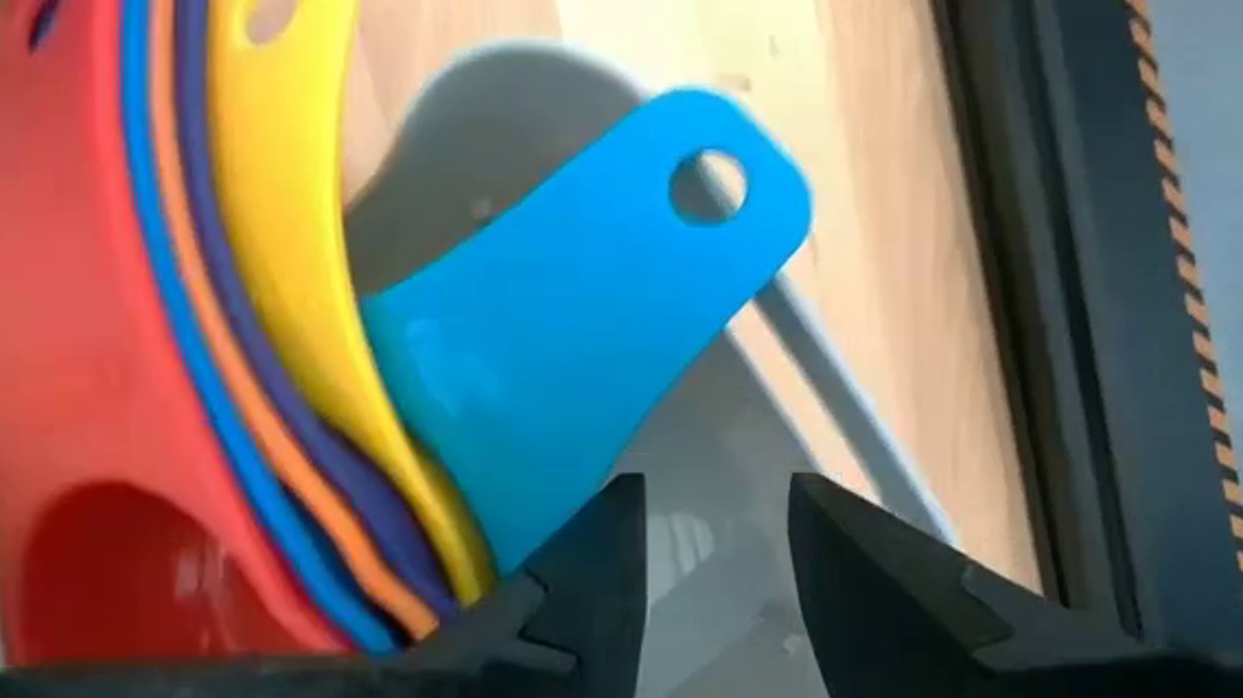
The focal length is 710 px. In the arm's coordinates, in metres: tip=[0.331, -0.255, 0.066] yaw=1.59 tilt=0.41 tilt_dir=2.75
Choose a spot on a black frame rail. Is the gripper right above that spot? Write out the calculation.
Black frame rail: pixel (1139, 517)
Where the gripper would land: (635, 467)
Error right in the picture ≈ 0.131 m
Error up in the picture ≈ -0.013 m
Picture right, in the arm's axes = (cos(yaw), sin(yaw)) = (cos(1.59), sin(1.59)) = (-0.019, 1.000)
Picture up, in the arm's axes = (-sin(yaw), cos(yaw)) = (-1.000, -0.019)
Move = error right × picture right + error up × picture up = 0.131 × (-0.019, 1.000) + (-0.013) × (-1.000, -0.019) = (0.011, 0.131) m
Target = tip + move = (0.331, -0.255) + (0.011, 0.131) = (0.342, -0.124) m
Distance to move = √(0.011² + 0.131²) = 0.131 m
Lined up (within 0.02 m)? 0.131 ≥ 0.02, so no
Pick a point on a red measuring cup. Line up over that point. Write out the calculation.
Red measuring cup: pixel (141, 572)
Where the gripper would land: (635, 467)
Error right in the picture ≈ -0.082 m
Error up in the picture ≈ -0.006 m
Picture right, in the arm's axes = (cos(yaw), sin(yaw)) = (cos(1.59), sin(1.59)) = (-0.019, 1.000)
Picture up, in the arm's axes = (-sin(yaw), cos(yaw)) = (-1.000, -0.019)
Move = error right × picture right + error up × picture up = -0.082 × (-0.019, 1.000) + (-0.006) × (-1.000, -0.019) = (0.008, -0.082) m
Target = tip + move = (0.331, -0.255) + (0.008, -0.082) = (0.339, -0.337) m
Distance to move = √(0.008² + (-0.082)²) = 0.082 m
Lined up to begin with (within 0.02 m)? 0.082 ≥ 0.02, so no
